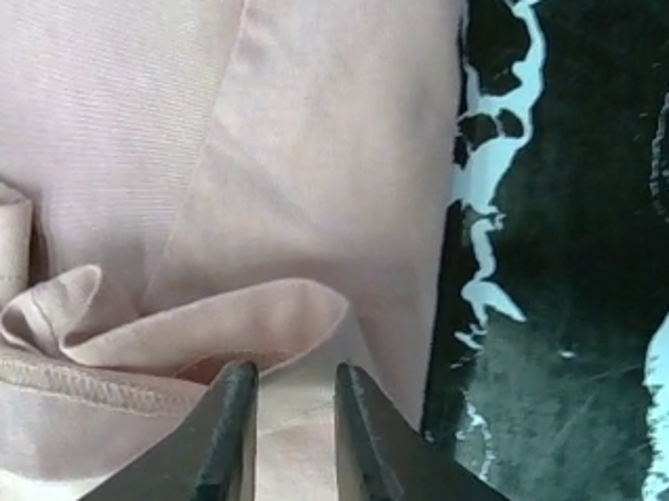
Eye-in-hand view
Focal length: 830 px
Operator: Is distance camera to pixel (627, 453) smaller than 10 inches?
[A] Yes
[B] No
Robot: [A] Yes
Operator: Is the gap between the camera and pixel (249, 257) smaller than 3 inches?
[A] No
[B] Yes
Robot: [A] No
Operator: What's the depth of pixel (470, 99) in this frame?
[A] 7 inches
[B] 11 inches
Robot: [A] 7 inches
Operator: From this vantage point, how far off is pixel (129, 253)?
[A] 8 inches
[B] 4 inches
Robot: [A] 8 inches
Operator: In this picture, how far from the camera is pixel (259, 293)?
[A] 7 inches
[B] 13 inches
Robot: [A] 7 inches
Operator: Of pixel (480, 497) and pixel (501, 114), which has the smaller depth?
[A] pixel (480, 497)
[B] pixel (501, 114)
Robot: [A] pixel (480, 497)
